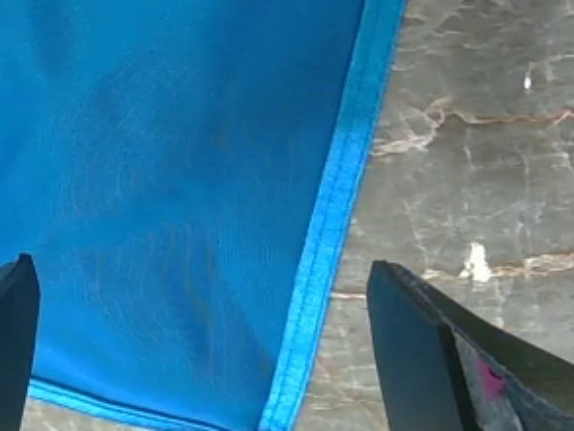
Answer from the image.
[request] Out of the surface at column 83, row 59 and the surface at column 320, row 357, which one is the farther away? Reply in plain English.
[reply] It's the surface at column 320, row 357.
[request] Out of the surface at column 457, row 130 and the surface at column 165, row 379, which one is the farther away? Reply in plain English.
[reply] It's the surface at column 165, row 379.
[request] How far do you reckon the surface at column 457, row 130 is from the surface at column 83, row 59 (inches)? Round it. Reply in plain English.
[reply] Roughly 4 in in a straight line.
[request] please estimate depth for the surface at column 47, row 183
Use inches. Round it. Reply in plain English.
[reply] 8 in.
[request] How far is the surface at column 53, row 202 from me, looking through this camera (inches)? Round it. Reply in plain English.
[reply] I'd say 8 in.
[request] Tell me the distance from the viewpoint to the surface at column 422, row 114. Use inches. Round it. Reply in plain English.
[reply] Roughly 7 in from the viewpoint.
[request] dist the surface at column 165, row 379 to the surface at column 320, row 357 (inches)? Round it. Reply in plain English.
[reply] Around 2 in.
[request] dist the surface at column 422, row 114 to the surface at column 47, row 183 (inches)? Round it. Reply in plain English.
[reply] Close to 4 in.
